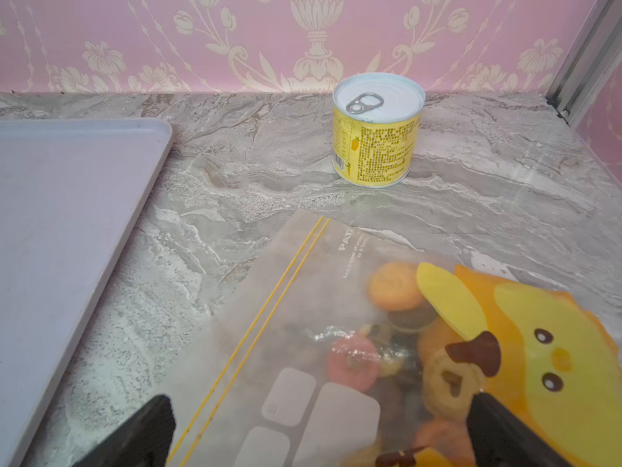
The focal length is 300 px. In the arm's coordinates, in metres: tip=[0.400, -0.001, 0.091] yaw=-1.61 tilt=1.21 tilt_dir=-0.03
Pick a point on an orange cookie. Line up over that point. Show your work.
Orange cookie: pixel (393, 290)
Going straight down, the gripper lands at: (319, 442)
Offset right in the picture: about 0.046 m
Offset up in the picture: about 0.080 m
Picture right, in the arm's axes = (cos(yaw), sin(yaw)) = (cos(-1.61), sin(-1.61)) = (-0.039, -0.999)
Picture up, in the arm's axes = (-sin(yaw), cos(yaw)) = (0.999, -0.039)
Move = offset right * picture right + offset up * picture up = 0.046 * (-0.039, -0.999) + 0.080 * (0.999, -0.039) = (0.078, -0.049) m
Goal = tip + move = (0.400, -0.001) + (0.078, -0.049) = (0.478, -0.050) m
Length of the move = sqrt(0.078^2 + (-0.049)^2) = 0.092 m
Lined up to begin with (within 0.02 m)? 0.092 >= 0.02, so no
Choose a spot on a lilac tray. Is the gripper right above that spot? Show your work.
Lilac tray: pixel (13, 203)
Going straight down, the gripper lands at: (319, 442)
Offset right in the picture: about -0.266 m
Offset up in the picture: about 0.168 m
Picture right, in the arm's axes = (cos(yaw), sin(yaw)) = (cos(-1.61), sin(-1.61)) = (-0.039, -0.999)
Picture up, in the arm's axes = (-sin(yaw), cos(yaw)) = (0.999, -0.039)
Move = offset right * picture right + offset up * picture up = -0.266 * (-0.039, -0.999) + 0.168 * (0.999, -0.039) = (0.178, 0.259) m
Goal = tip + move = (0.400, -0.001) + (0.178, 0.259) = (0.578, 0.258) m
Length of the move = sqrt(0.178^2 + 0.259^2) = 0.314 m
Lined up (within 0.02 m)? 0.314 >= 0.02, so no
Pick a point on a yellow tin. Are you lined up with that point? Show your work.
Yellow tin: pixel (377, 99)
Going straight down, the gripper lands at: (319, 442)
Offset right in the picture: about 0.047 m
Offset up in the picture: about 0.216 m
Picture right, in the arm's axes = (cos(yaw), sin(yaw)) = (cos(-1.61), sin(-1.61)) = (-0.039, -0.999)
Picture up, in the arm's axes = (-sin(yaw), cos(yaw)) = (0.999, -0.039)
Move = offset right * picture right + offset up * picture up = 0.047 * (-0.039, -0.999) + 0.216 * (0.999, -0.039) = (0.214, -0.055) m
Goal = tip + move = (0.400, -0.001) + (0.214, -0.055) = (0.614, -0.056) m
Length of the move = sqrt(0.214^2 + (-0.055)^2) = 0.221 m
Lined up (within 0.02 m)? 0.221 >= 0.02, so no
